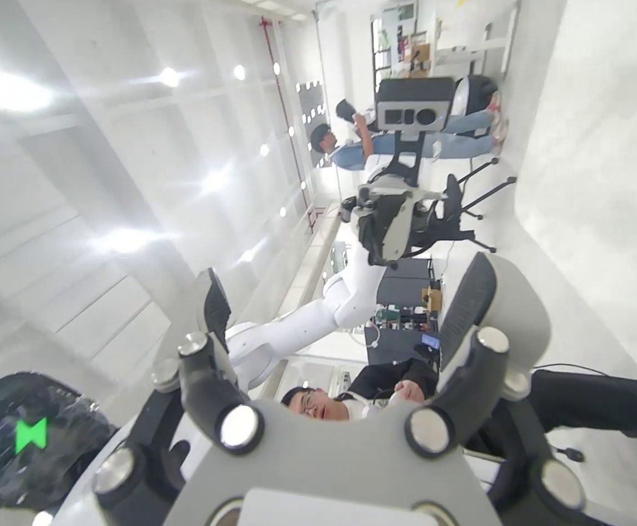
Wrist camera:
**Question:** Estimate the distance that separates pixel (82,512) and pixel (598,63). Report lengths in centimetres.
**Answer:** ~73.0 centimetres

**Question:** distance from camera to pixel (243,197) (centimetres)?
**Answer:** ~484.8 centimetres

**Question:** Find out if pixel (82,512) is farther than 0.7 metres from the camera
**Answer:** nope

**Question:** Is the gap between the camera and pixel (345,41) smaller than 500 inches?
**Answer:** yep

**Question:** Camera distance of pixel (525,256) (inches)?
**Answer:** ~63.5 inches

